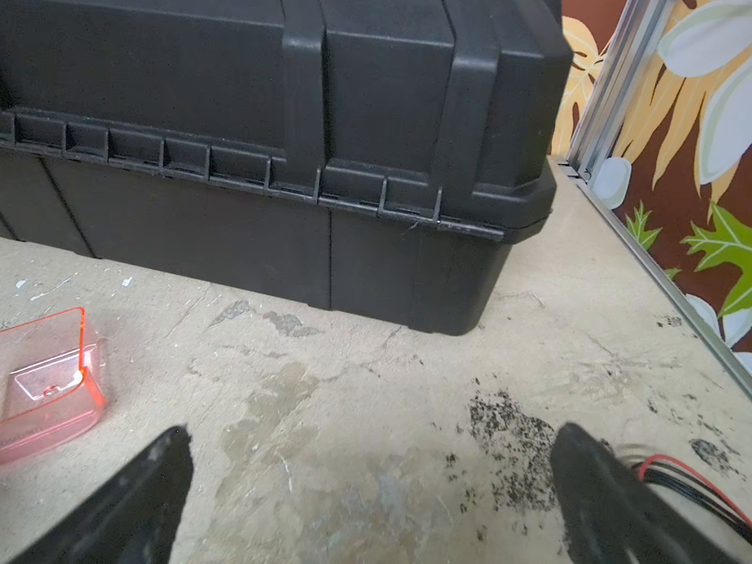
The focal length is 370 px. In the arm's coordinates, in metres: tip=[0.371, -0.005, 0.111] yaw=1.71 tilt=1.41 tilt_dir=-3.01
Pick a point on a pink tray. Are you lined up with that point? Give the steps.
Pink tray: at (24, 363)
Going straight down, the gripper lands: below the image
Gap right in the image ≈ -0.199 m
Gap up in the image ≈ 0.084 m
Image right, in the arm's axes = (cos(yaw), sin(yaw)) = (cos(1.71), sin(1.71)) = (-0.139, 0.990)
Image up, in the arm's axes = (-sin(yaw), cos(yaw)) = (-0.990, -0.139)
Move = gap right × image right + gap up × image up = -0.199 × (-0.139, 0.990) + 0.084 × (-0.990, -0.139) = (-0.055, -0.209) m
Target = tip + move = (0.371, -0.005) + (-0.055, -0.209) = (0.316, -0.214) m
Distance to move = √((-0.055)² + (-0.209)²) = 0.216 m
Lined up (within 0.02 m)? 0.216 ≥ 0.02, so no
